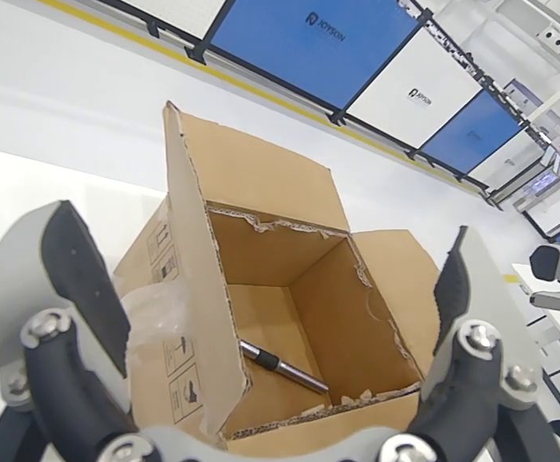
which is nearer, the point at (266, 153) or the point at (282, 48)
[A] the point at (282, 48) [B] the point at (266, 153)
B
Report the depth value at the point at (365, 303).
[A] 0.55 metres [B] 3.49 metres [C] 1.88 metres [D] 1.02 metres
A
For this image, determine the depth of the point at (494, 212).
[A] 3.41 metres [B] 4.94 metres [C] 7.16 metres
B
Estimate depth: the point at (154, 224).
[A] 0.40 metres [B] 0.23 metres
A
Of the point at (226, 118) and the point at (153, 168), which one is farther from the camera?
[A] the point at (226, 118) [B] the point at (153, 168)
A
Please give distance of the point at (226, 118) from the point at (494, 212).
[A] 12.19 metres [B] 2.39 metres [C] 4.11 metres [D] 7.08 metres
C
